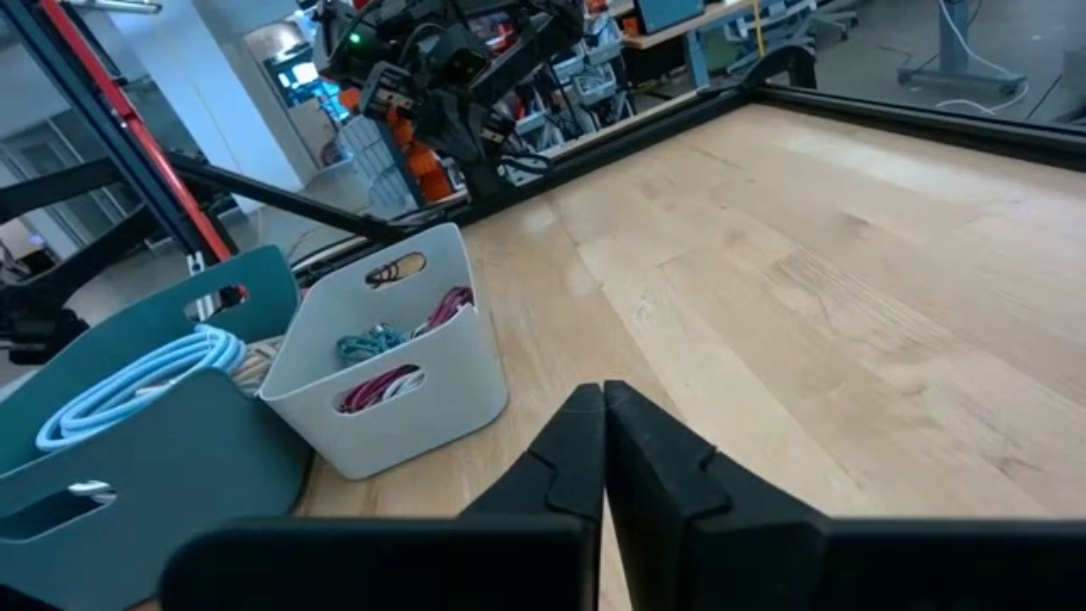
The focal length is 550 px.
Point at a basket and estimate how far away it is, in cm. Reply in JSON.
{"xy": [367, 440], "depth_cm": 34.1}
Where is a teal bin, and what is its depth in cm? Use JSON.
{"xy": [201, 464], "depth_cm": 30.4}
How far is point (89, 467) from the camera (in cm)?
27.4
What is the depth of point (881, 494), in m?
0.222
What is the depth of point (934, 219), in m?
0.364
